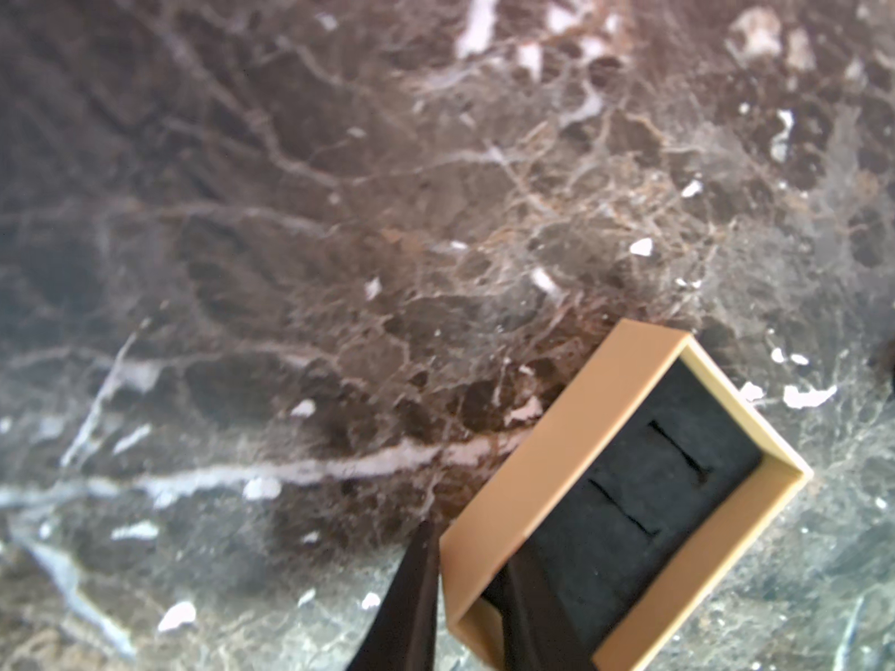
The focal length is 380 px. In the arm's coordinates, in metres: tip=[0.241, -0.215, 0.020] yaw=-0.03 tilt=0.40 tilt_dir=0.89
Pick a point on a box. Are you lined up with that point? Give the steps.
Box: pixel (649, 371)
Where the gripper would land: (466, 539)
Gap right in the image: about 0.036 m
Gap up in the image: about 0.043 m
Image right, in the arm's axes = (cos(yaw), sin(yaw)) = (cos(-0.03), sin(-0.03)) = (1.000, -0.030)
Image up, in the arm's axes = (-sin(yaw), cos(yaw)) = (0.030, 1.000)
Move = gap right * image right + gap up * image up = 0.036 * (1.000, -0.030) + 0.043 * (0.030, 1.000) = (0.037, 0.042) m
Target = tip + move = (0.241, -0.215) + (0.037, 0.042) = (0.278, -0.173) m
Distance to move = sqrt(0.037^2 + 0.042^2) = 0.056 m
Lined up (within 0.02 m)? 0.056 >= 0.02, so no
